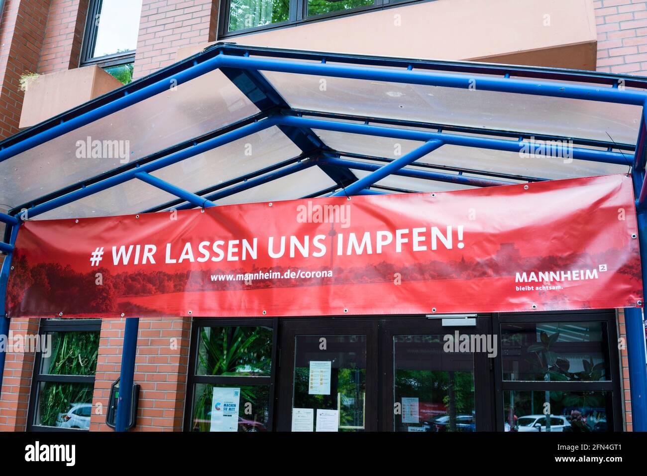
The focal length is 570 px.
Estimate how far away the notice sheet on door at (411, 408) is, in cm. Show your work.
Edge pixels: (410, 397), (410, 423)
Real size: about 25.5 cm
Size in pixels = 423 - 397 = 26 px
Distance = focal length * real size / size in pixels = 570 * 25.5 / 26 = 559.0 cm
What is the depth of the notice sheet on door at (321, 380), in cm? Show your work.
Edge pixels: (320, 361), (319, 395)
Real size: about 35.0 cm
Size in pixels = sqrt((320 - 319)^2 + (395 - 361)^2) = 34 px
Distance = focal length * real size / size in pixels = 570 * 35.0 / 34 = 586.8 cm
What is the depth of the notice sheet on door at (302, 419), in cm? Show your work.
Edge pixels: (302, 408), (302, 431)
Real size: about 23.9 cm
Size in pixels = 431 - 408 = 23 px
Distance = focal length * real size / size in pixels = 570 * 23.9 / 23 = 592.3 cm
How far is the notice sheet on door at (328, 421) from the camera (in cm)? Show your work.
Edge pixels: (316, 420), (339, 420)
Real size: about 23.5 cm
Size in pixels = 339 - 316 = 23 px
Distance = focal length * real size / size in pixels = 570 * 23.5 / 23 = 582.4 cm
